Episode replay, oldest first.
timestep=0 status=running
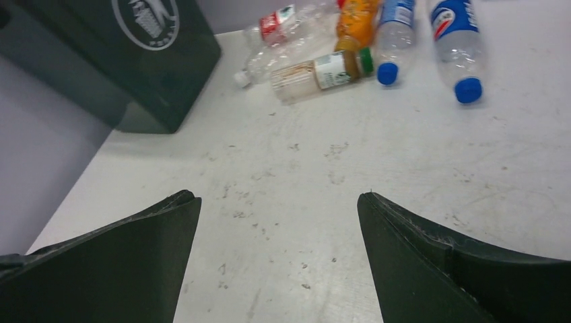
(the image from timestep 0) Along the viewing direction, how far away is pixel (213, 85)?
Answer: 25.6 inches
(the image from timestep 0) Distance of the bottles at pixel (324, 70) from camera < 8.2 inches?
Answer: no
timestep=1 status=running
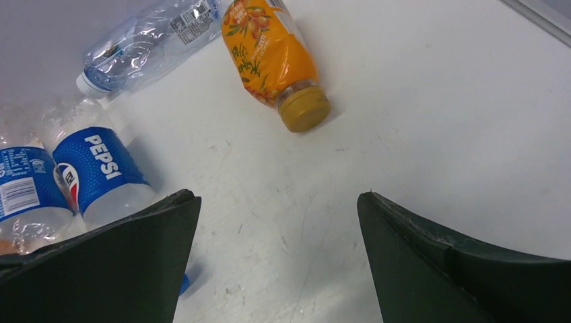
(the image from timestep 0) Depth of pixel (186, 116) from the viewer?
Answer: 24.6 inches
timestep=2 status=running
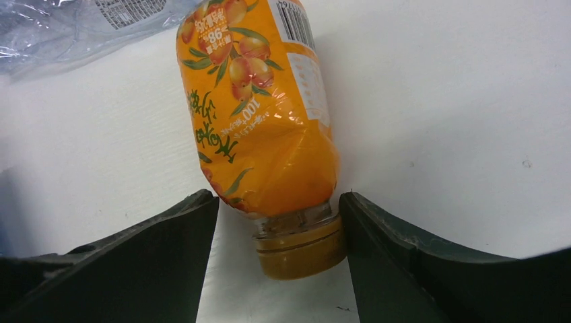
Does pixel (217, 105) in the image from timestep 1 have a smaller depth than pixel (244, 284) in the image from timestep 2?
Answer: no
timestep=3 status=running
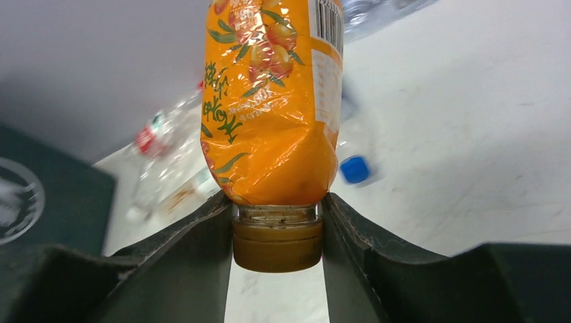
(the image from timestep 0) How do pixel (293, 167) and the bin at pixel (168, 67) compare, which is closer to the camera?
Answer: pixel (293, 167)
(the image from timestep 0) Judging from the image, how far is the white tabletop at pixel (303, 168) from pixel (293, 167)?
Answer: 0.6 inches
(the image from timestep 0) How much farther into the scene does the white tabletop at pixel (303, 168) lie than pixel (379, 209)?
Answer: 12.4 inches
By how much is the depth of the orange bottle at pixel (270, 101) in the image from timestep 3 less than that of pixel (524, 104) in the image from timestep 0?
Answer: 9.9 inches
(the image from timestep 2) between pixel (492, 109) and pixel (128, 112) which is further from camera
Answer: pixel (128, 112)
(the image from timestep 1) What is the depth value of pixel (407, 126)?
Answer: 9.1 inches
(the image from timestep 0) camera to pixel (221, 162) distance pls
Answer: 20.0 inches
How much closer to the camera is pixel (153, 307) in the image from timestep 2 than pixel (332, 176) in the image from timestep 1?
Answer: 6.3 inches
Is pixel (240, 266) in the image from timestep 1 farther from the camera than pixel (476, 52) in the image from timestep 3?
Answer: no
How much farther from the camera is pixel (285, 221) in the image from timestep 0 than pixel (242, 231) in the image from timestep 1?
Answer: 6.1 inches
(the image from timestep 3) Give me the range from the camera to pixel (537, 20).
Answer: 12.0 inches
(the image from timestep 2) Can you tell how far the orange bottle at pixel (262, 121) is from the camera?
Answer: 4.2 inches
